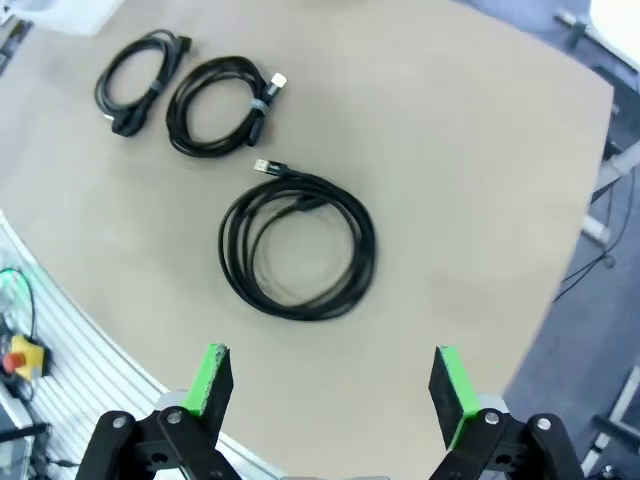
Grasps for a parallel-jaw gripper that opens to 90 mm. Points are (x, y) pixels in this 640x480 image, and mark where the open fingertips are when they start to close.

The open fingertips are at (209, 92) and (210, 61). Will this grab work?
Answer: Yes

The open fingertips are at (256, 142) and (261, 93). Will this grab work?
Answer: No

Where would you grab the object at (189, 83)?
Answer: [[240, 91], [267, 68]]

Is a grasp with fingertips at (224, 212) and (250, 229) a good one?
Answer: Yes

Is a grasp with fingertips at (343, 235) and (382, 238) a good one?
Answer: Yes

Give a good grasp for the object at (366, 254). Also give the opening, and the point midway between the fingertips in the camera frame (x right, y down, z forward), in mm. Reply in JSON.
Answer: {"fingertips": [[238, 192], [263, 219]], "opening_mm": 44, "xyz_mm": [-75, -45, 380]}

